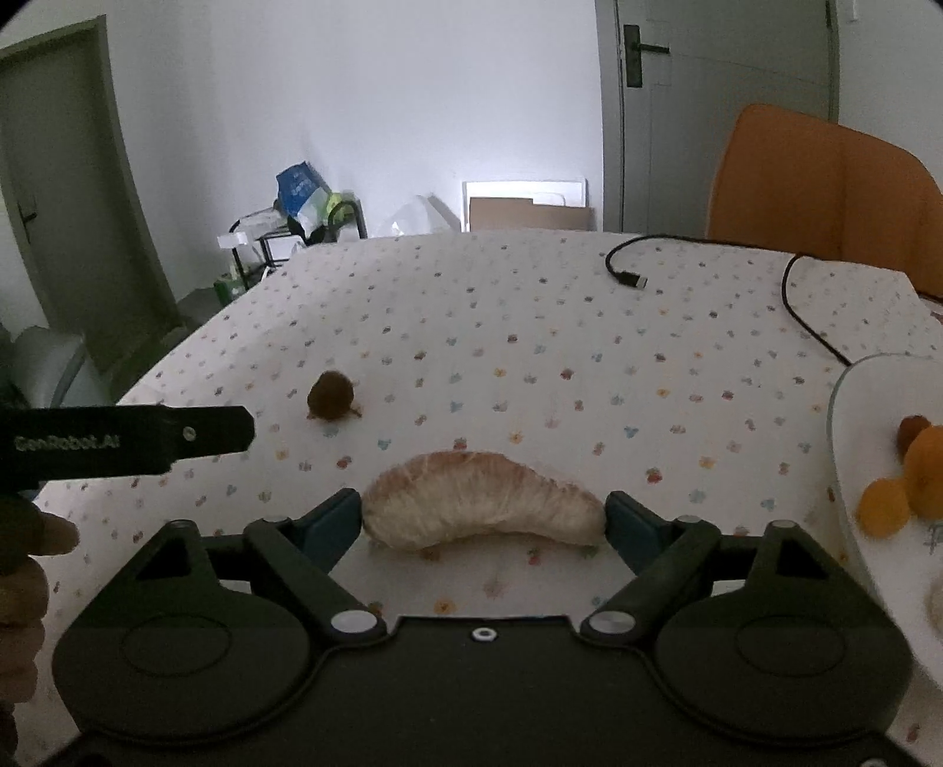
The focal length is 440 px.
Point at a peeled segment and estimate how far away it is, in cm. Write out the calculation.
Location: (434, 499)
Endpoints: (363, 502), (594, 495)
Size in the image = √((594 − 363)² + (502 − 495)²) = 231 px
Physical size ≈ 7.2 cm
Depth = focal length × physical size ÷ size in the image = 440 × 7.2 ÷ 231 = 13.7 cm
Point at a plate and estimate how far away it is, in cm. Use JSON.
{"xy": [859, 413], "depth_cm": 14.5}
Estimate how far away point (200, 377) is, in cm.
27.4
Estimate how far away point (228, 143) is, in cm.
160.5
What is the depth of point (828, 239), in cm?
45.7
